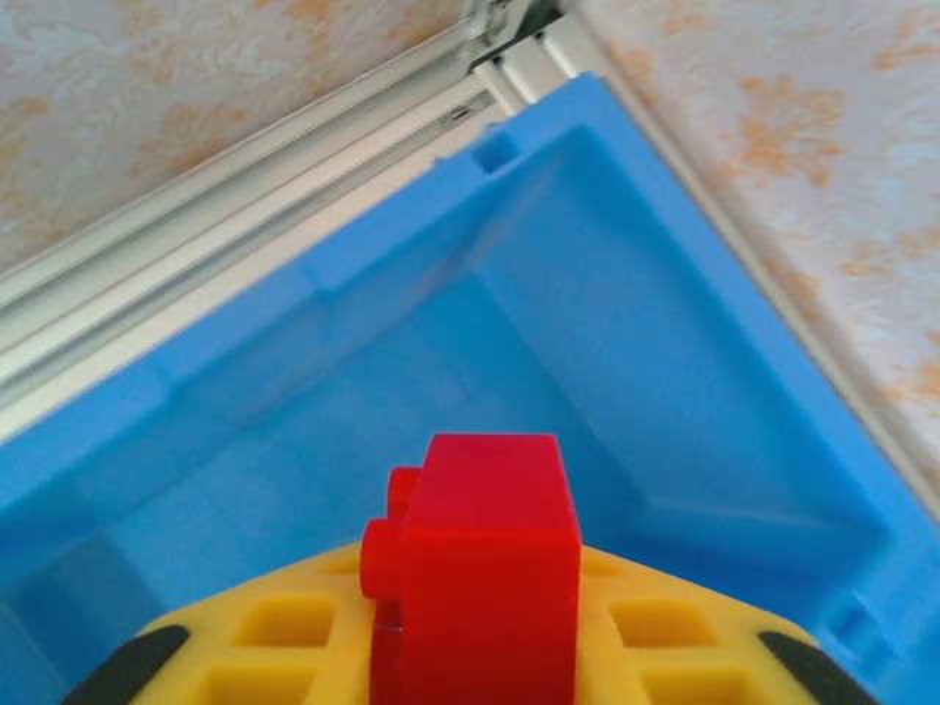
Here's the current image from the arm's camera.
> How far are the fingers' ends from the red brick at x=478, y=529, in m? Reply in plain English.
The fingertips are 0.036 m from the red brick at x=478, y=529.
